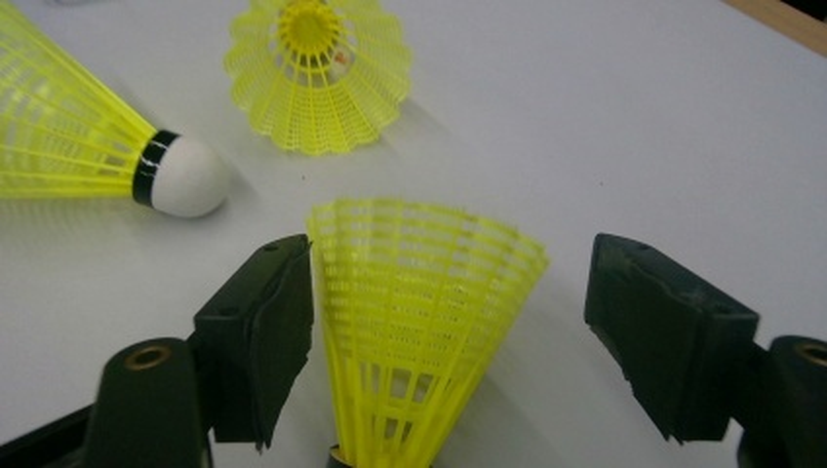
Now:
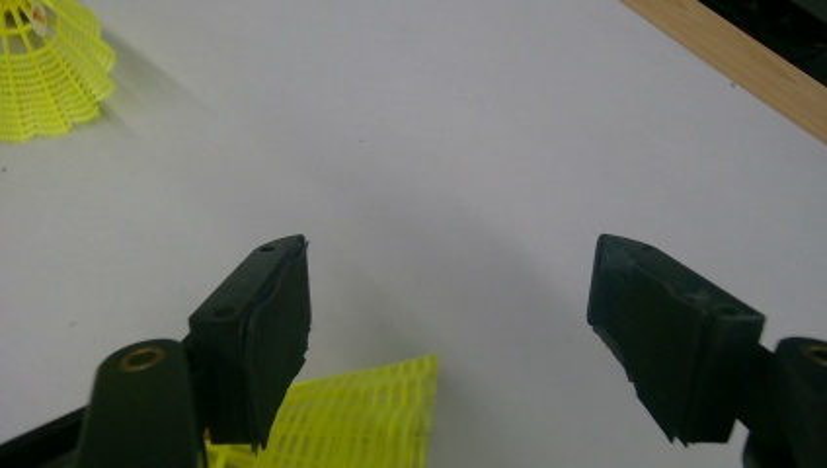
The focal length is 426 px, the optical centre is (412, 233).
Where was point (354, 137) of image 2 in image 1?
[594, 180]
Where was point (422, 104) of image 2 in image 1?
[655, 156]
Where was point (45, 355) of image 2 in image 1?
hidden
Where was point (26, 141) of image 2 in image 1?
[319, 156]
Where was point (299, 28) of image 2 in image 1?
[533, 81]
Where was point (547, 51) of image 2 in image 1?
[776, 116]
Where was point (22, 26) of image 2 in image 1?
[322, 67]
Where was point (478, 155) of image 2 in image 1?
[720, 210]
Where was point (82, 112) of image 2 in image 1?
[365, 135]
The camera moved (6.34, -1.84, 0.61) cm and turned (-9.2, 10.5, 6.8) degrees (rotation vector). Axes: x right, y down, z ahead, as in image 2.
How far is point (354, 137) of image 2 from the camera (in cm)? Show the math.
In image 1: (594, 180)
Lens distortion: small
Without the rotation = (594, 180) rotated by (9.2, -10.5, -6.8) degrees = (501, 97)
Shift in x = 501 - 354 = 147 px
Pixels from centre = 501 - 412 = 89 px
Depth = (focal length * move right - pixels from centre * move ahead) / shift = (426 * 6.34 - 89 * 0.61) / 147 = (2700.84 - 54.29) / 147 = 2646.55 / 147 = 18.0 cm
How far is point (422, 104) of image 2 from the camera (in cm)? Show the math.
In image 1: (655, 156)
Lens distortion: small
Without the rotation = (655, 156) rotated by (9.2, -10.5, -6.8) degrees = (555, 69)
Shift in x = 555 - 422 = 133 px
Pixels from centre = 555 - 412 = 143 px
Depth = (focal length * move right - pixels from centre * move ahead) / shift = (426 * 6.34 - 143 * 0.61) / 133 = (2700.84 - 87.23) / 133 = 2613.61 / 133 = 19.7 cm
